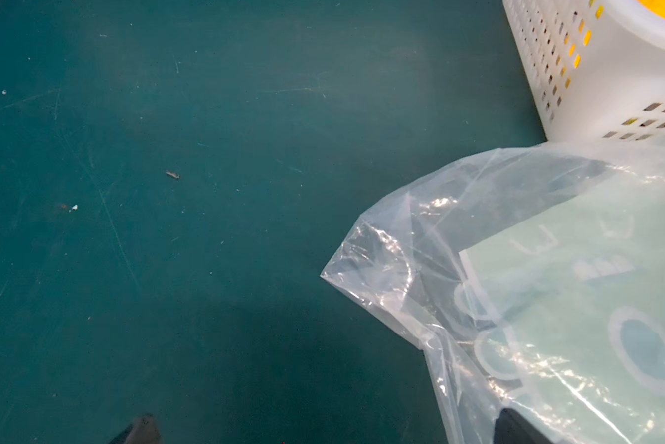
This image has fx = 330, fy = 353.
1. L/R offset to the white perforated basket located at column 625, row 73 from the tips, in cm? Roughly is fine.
15 centimetres right
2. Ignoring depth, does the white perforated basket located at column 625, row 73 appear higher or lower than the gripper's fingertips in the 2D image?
higher
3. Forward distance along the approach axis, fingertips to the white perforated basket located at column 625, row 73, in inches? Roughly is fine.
5 inches
